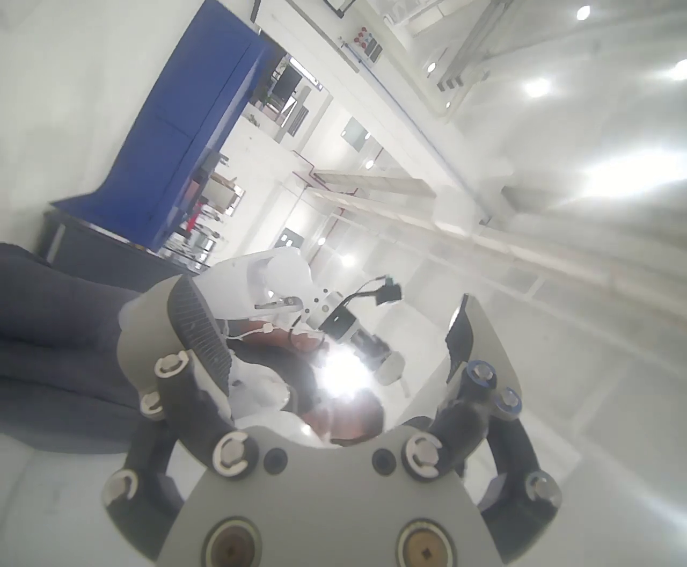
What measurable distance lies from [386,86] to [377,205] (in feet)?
10.859

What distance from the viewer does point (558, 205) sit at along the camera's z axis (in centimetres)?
417.3

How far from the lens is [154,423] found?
0.241 feet

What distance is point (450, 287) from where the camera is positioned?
5709 mm

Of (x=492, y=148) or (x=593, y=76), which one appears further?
(x=492, y=148)

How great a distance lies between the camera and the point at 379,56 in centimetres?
358.6

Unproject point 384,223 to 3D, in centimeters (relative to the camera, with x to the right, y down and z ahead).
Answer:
(145.8, -172.7, 743.3)

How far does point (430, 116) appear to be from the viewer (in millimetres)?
4247

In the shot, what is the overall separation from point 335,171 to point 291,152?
1414 millimetres

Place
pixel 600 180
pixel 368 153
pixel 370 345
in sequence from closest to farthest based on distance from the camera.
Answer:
pixel 370 345, pixel 600 180, pixel 368 153

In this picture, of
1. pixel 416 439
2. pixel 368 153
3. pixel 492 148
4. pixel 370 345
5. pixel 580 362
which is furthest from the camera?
pixel 368 153

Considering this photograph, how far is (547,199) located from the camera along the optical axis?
429.4 cm

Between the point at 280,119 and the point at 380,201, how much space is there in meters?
3.516

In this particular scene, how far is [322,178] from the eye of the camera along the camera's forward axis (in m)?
8.310

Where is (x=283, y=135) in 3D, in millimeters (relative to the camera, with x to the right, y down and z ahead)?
(-1412, -4132, 7093)

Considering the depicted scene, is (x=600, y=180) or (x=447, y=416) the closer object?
(x=447, y=416)

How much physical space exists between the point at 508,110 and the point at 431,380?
5141 mm

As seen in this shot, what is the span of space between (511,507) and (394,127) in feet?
16.823

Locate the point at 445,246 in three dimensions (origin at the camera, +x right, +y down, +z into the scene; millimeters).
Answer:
(2682, -878, 6119)

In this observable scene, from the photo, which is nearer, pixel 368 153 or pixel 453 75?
pixel 453 75

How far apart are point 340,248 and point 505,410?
7.896m

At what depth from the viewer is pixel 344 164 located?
7.745m

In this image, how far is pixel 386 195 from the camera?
7277mm
